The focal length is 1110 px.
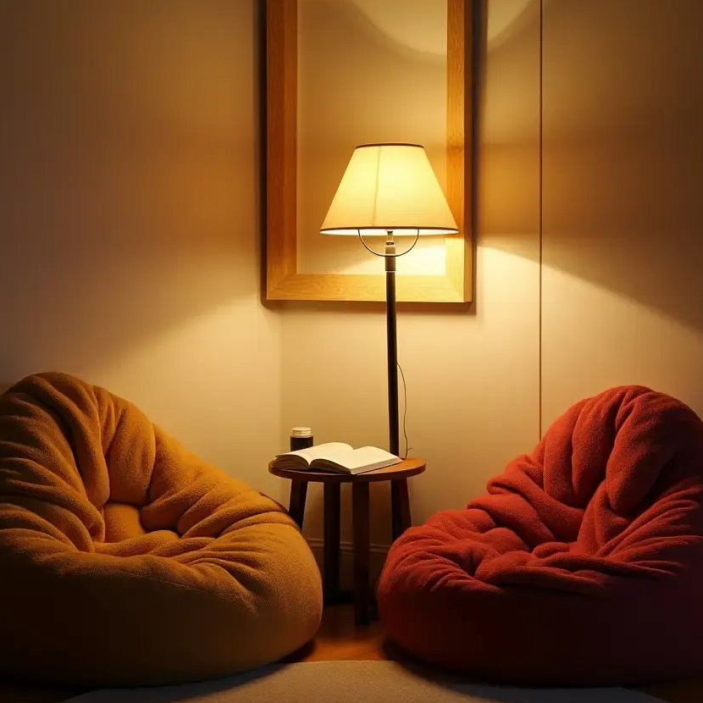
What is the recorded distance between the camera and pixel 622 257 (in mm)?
3367

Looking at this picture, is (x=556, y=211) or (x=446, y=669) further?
(x=556, y=211)

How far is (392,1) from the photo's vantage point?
364cm

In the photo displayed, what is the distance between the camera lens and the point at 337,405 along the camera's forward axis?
3792mm

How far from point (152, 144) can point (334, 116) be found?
0.66m

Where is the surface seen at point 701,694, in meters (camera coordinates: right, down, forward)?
(0.82, 0.81, 2.62)

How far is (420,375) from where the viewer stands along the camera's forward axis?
3667 millimetres

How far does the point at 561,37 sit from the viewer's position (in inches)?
135

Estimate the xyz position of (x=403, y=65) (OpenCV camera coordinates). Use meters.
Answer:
(0.17, -0.94, 3.65)

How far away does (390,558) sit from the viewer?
2.99m

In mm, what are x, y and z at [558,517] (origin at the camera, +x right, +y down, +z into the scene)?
(591, 475, 3165)

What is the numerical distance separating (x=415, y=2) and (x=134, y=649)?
223cm

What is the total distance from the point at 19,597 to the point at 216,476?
804mm

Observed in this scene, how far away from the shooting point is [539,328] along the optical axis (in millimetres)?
3493

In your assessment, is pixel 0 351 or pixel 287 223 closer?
pixel 0 351

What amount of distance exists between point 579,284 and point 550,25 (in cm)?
81

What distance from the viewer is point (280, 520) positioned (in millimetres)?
3096

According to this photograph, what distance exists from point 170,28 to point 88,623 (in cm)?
189

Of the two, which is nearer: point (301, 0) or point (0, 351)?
point (0, 351)

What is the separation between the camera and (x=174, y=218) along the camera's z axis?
3.50 metres

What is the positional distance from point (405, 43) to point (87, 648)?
2168 mm
